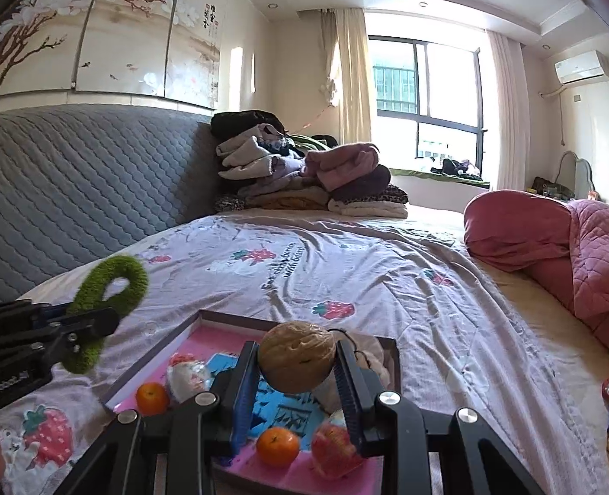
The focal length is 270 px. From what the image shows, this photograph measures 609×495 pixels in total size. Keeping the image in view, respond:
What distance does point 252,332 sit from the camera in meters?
0.369

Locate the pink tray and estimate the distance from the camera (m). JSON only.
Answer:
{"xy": [157, 352], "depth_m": 0.293}

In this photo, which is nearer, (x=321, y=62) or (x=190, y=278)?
(x=190, y=278)

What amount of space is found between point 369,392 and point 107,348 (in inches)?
16.03

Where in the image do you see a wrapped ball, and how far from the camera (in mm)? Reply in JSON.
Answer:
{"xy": [184, 377], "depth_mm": 225}

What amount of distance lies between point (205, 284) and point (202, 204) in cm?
86.6

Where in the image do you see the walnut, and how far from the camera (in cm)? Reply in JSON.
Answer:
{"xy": [296, 355], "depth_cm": 9.8}

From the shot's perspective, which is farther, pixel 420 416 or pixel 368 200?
pixel 368 200

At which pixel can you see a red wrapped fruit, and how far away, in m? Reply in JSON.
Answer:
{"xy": [335, 446], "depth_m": 0.161}

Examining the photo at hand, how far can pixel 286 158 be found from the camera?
1352 millimetres

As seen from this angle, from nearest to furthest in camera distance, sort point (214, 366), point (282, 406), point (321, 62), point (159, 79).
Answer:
point (282, 406) < point (214, 366) < point (159, 79) < point (321, 62)

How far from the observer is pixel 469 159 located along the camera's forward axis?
289.2 centimetres

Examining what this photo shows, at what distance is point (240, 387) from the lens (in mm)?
80

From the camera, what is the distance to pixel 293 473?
0.166m

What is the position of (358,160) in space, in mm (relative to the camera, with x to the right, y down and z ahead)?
(248, -407, 1175)

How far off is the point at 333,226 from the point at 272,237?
0.218 meters

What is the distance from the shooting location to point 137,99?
1014 mm

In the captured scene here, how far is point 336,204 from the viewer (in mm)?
1245

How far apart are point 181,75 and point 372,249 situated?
155.3 cm

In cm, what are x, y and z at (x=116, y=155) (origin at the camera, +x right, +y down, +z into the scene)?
(-68.6, -36.9, 76.6)

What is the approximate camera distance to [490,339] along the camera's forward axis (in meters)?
0.336
